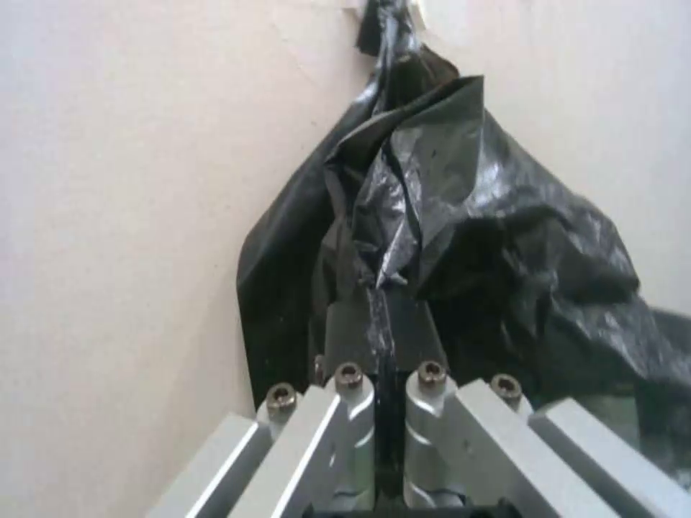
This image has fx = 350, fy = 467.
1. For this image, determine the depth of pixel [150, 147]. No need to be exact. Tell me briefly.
Approximately 24 cm.
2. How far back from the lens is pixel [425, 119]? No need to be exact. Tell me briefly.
Its depth is about 16 cm.
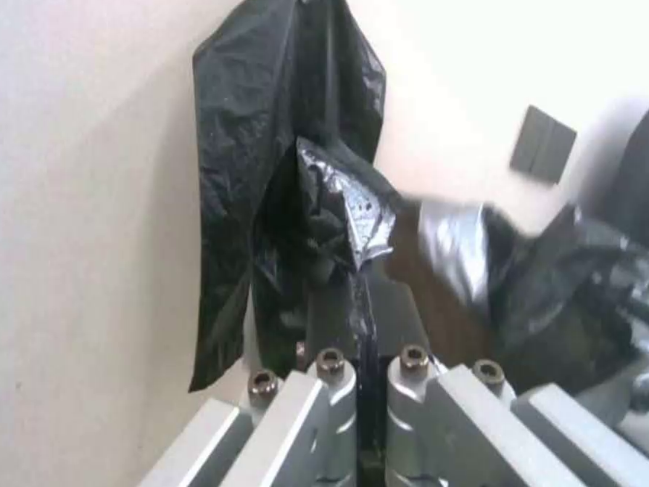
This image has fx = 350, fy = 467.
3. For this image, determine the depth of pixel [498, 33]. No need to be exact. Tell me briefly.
Approximately 37 cm.
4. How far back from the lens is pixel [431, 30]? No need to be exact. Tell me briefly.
Its depth is about 35 cm.
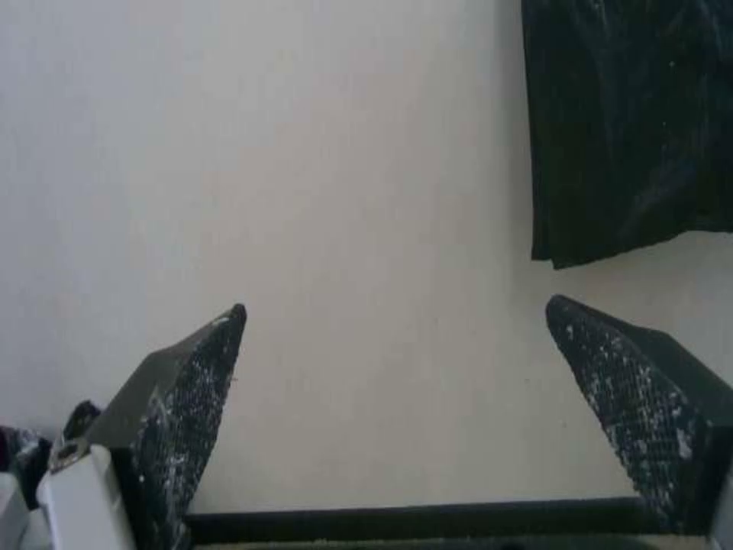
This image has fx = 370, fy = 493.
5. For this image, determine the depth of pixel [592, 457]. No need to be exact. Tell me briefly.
Approximately 58 cm.
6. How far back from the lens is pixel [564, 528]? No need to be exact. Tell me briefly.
Its depth is about 64 cm.
